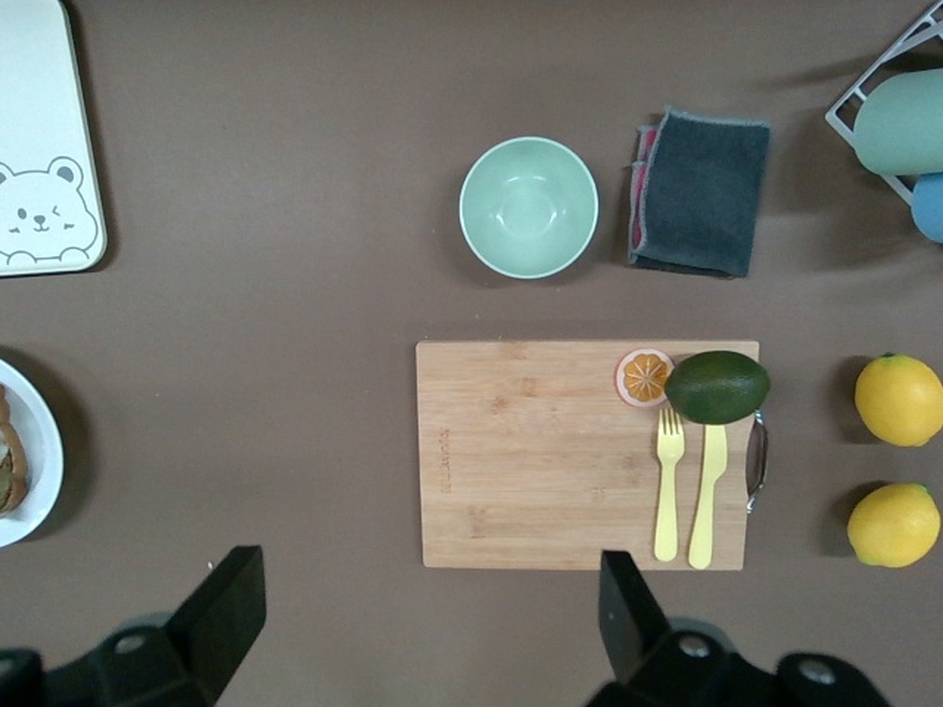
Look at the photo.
Prompt: The gripper tips — how far from the cutting board at (538, 464)?
Response: 16.5 in.

